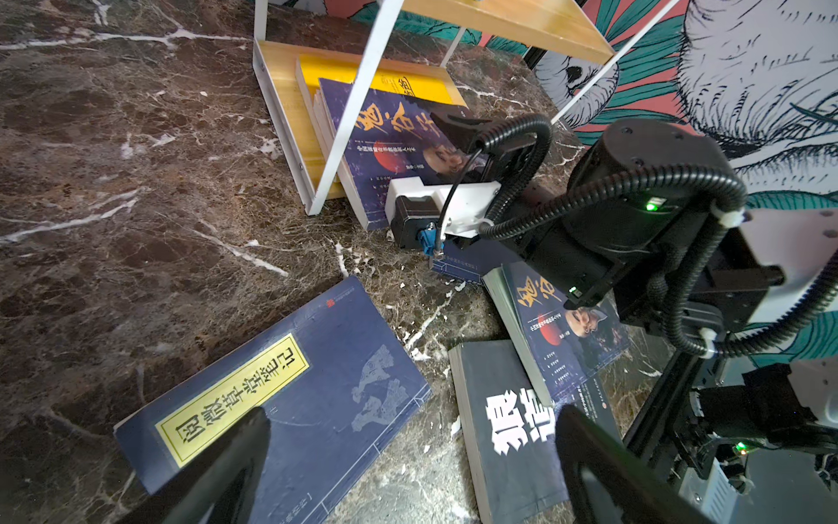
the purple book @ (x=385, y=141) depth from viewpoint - 30.6 cm.
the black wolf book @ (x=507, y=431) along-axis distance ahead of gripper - 12.2 cm.
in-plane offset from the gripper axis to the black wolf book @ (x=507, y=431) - 9.8 cm to the right, 18.8 cm down.
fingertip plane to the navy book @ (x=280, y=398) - 9.1 cm.
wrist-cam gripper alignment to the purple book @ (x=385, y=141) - 2.1 cm to the left, 4.8 cm up.
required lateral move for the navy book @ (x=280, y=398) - Left.
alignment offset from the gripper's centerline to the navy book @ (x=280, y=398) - 9.5 cm to the left, 10.3 cm down.
